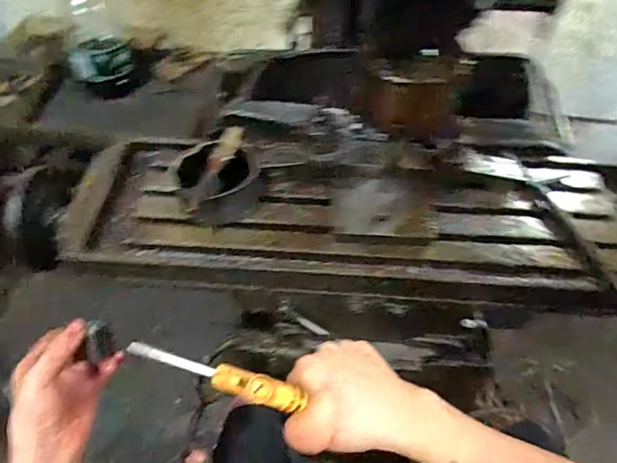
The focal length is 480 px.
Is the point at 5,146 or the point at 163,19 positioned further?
the point at 163,19

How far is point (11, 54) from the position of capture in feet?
5.378

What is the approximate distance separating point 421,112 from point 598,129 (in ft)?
6.283

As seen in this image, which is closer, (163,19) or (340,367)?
(340,367)

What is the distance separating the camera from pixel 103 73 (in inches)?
57.98

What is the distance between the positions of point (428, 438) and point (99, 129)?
5.870 feet

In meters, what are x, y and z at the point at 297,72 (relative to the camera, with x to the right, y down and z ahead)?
(-0.022, -0.301, 0.926)

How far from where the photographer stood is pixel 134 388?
1259 mm

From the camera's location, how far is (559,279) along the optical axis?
59.6cm

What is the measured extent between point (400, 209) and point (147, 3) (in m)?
1.564

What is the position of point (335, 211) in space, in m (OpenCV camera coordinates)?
(0.035, -0.026, 0.641)

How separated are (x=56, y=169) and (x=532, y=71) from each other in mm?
1522

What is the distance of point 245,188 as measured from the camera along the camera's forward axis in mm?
637

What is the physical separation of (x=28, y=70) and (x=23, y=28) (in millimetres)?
137

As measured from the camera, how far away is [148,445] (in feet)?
3.982

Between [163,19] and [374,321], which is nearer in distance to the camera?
[374,321]

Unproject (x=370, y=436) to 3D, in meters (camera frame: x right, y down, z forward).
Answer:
(0.044, 0.148, 0.342)

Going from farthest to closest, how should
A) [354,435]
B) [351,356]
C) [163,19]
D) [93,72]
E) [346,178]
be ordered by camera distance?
[163,19] → [93,72] → [346,178] → [351,356] → [354,435]

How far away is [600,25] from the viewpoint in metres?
1.862

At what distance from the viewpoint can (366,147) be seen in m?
0.635

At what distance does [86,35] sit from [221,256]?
4.019 ft

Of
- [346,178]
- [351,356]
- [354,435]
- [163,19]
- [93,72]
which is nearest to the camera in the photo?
[354,435]

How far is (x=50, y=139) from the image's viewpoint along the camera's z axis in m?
1.640
